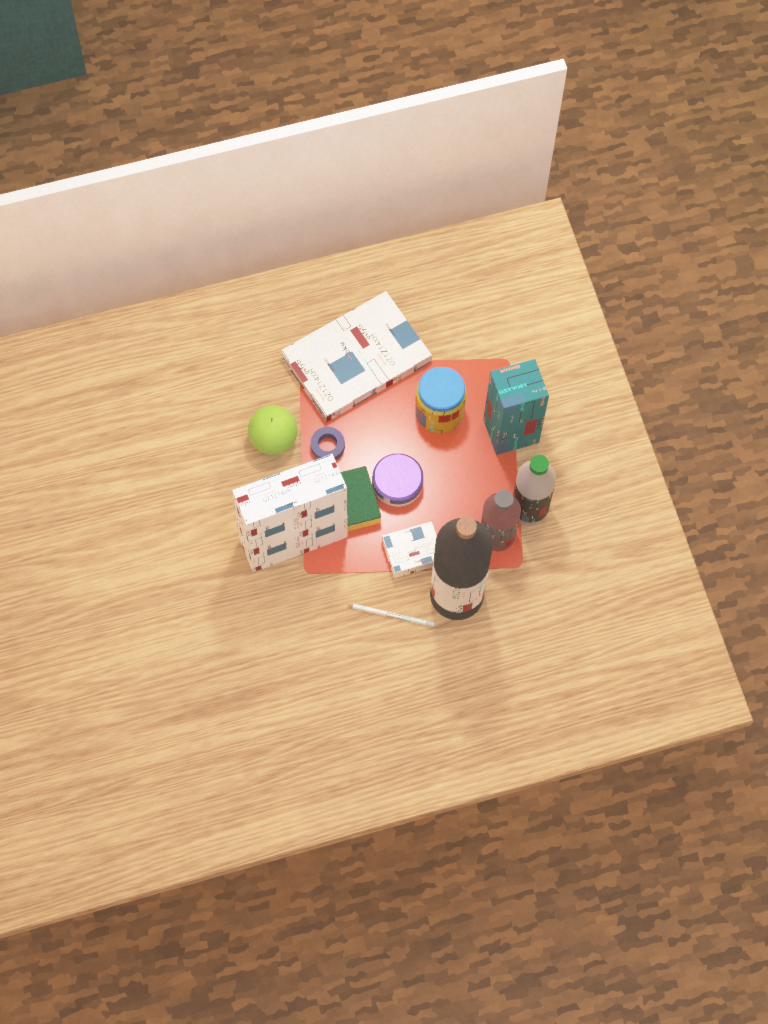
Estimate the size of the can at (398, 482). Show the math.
Real size ≈ 9.0 cm
Endpoints: (398, 453), (398, 506)
Size in the image = 506 - 453 = 53 px
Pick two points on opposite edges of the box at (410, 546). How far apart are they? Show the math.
Real size ≈ 7.2 cm
Endpoints: (406, 529), (418, 570)
Size in the image = sqrt((418 - 406)^2 + (570 - 529)^2) = 43 px
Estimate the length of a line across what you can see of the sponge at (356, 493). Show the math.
Real size ≈ 10.0 cm
Endpoints: (351, 470), (365, 526)
Size in the image = sqrt((365 - 351)^2 + (526 - 470)^2) = 58 px
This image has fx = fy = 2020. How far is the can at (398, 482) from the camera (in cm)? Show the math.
Depth = focal length * real size / size in the image = 2020 * 9.0 / 53 = 343.0 cm
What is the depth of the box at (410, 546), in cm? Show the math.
Depth = focal length * real size / size in the image = 2020 * 7.2 / 43 = 338.2 cm
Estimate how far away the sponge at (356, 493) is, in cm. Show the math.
Depth = focal length * real size / size in the image = 2020 * 10.0 / 58 = 348.3 cm
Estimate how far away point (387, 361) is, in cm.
341.5
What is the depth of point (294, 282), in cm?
350.0
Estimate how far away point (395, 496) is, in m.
3.31
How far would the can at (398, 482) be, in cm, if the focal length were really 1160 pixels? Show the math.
Depth = focal length * real size / size in the image = 1160 * 9.0 / 53 = 197.0 cm
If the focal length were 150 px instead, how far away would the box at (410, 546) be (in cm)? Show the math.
Depth = focal length * real size / size in the image = 150 * 7.2 / 43 = 25.1 cm
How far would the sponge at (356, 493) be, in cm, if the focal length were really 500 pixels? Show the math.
Depth = focal length * real size / size in the image = 500 * 10.0 / 58 = 86.2 cm
